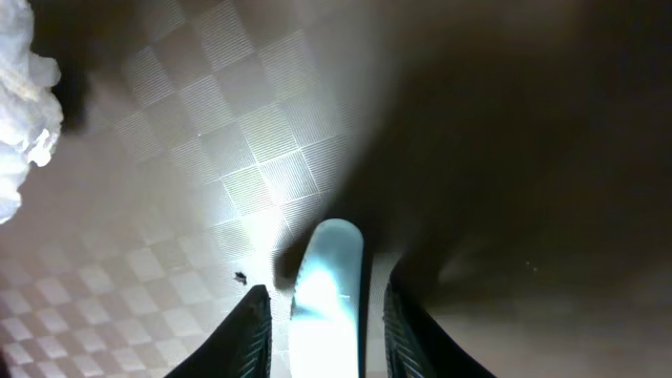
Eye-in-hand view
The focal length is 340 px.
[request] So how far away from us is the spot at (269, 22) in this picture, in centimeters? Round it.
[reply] Around 8 cm.
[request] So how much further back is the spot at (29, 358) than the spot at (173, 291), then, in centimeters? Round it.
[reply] Around 4 cm.
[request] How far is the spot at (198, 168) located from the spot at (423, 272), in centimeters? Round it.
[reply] Around 7 cm.
